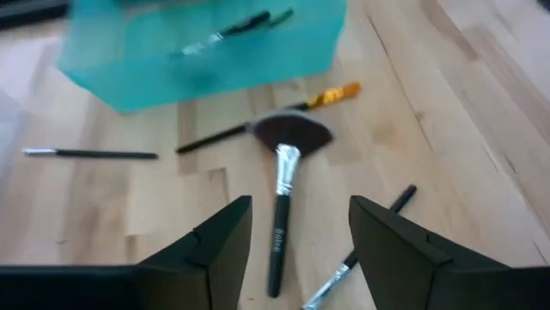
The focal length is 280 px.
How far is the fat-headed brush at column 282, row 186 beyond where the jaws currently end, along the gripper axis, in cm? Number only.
10.9

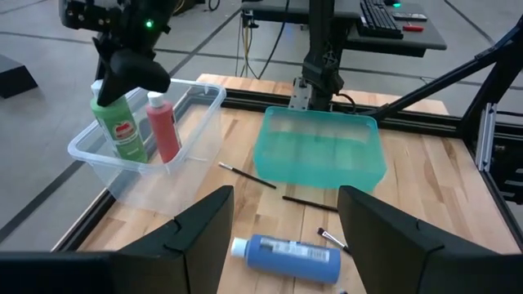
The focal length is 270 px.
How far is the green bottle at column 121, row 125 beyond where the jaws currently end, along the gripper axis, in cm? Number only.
30.1

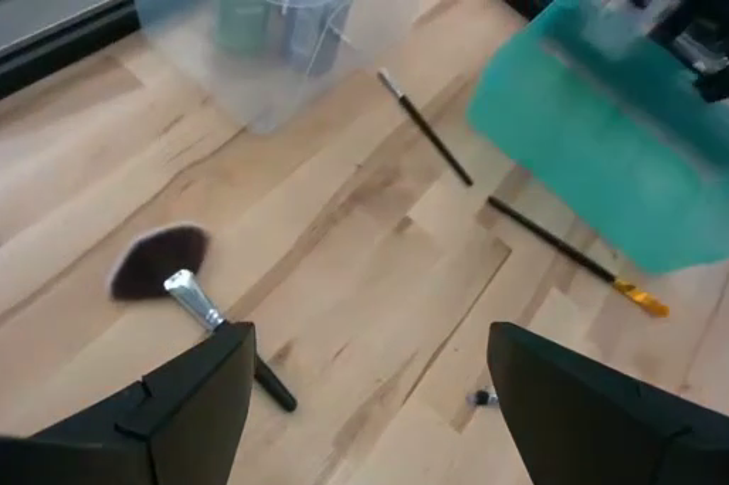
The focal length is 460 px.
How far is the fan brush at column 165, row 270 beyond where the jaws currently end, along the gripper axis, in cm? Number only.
18.7

